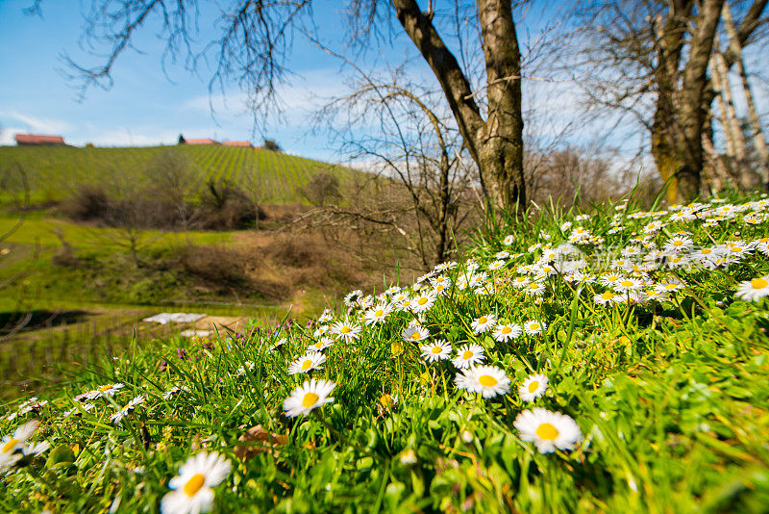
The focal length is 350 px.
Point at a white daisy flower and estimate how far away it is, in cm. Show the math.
Location: (548, 429)
Edges: (514, 422), (581, 439)
Apparent span = √((581 - 514)² + (439 - 422)²) = 69 px
Actual span ≈ 2.6 cm
Distance from the camera = focal length × actual span / apparent span = 350 × 2.6 / 69 = 13.2 cm
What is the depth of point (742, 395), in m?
0.130
